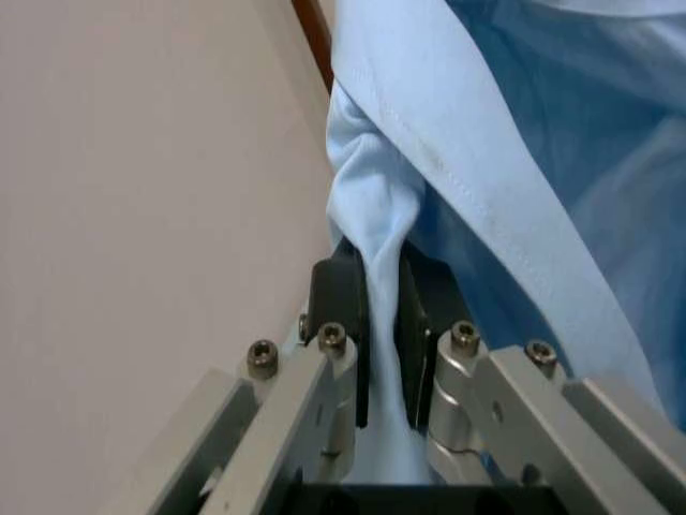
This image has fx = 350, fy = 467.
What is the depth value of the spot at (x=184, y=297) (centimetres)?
48.9
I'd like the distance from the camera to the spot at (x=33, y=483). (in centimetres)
34.5
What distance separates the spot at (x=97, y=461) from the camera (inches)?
15.3
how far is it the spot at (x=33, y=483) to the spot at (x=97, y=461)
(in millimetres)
54
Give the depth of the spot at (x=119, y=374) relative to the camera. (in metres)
0.416
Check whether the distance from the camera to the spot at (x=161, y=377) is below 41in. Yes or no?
Yes
